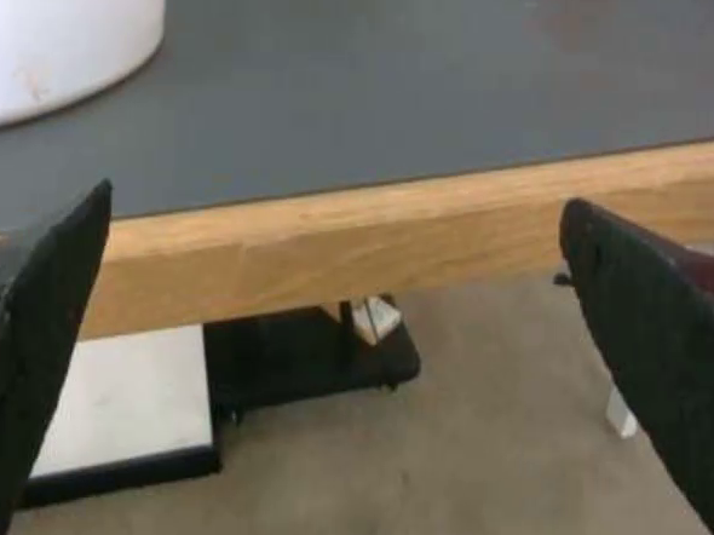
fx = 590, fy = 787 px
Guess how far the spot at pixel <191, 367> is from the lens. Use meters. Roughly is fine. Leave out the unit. 1.05
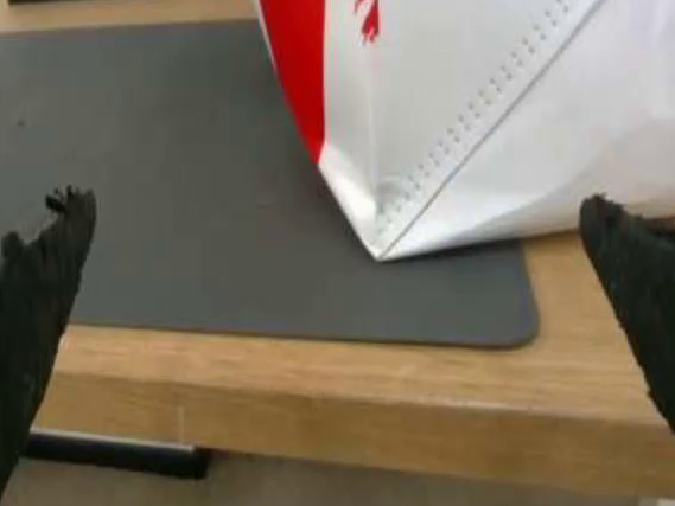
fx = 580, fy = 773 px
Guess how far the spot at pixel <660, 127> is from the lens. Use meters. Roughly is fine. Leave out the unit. 0.23
